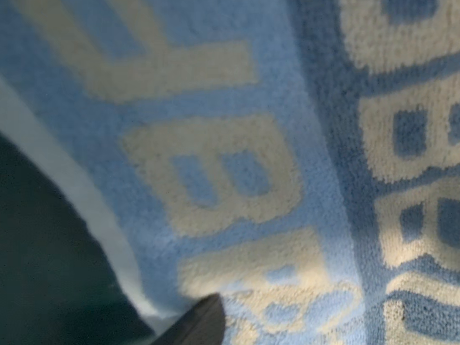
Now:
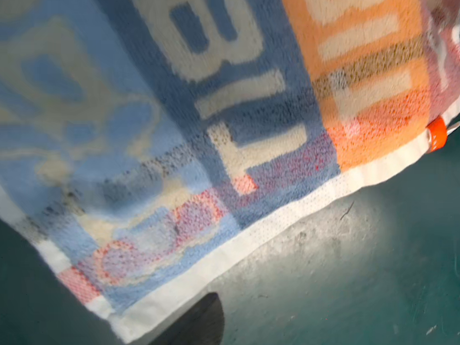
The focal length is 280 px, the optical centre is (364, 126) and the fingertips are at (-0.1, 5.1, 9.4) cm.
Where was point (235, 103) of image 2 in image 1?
[421, 293]
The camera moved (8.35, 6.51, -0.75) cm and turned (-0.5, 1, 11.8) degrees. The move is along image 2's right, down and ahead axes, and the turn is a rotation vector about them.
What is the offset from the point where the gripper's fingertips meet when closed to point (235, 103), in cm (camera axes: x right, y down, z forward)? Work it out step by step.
In image 1: (421, 293)
Lens distortion: small
Without the rotation = (421, 293) rotated by (0.5, -1, -11.8) degrees = (448, 274)
Disparity in x = 448 - 235 = 213 px
Pixels from centre = 448 - 364 = 84 px
Depth = (focal length * move right - pixels from centre * move ahead) / disparity = (280 * 8.35 - 84 * (-0.75)) / 213 = (2338 - (-63)) / 213 = 2401 / 213 = 11.3 cm
Right of the camera = (x - centre x) * depth / focal length = (235 - 364) * 11.3 / 280 = -5.2 cm
Down from the camera = (y - centre y) * depth / focal length = (103 - 126) * 11.3 / 280 = -0.9 cm
Offset = (right, down, depth) - fingertips = (-5.2, -0.9, 11.3) - (-0.1, 5.1, 9.4) = (-5.1, -6.0, 1.9) cm
If I closed now, would that point be between the fingertips? no
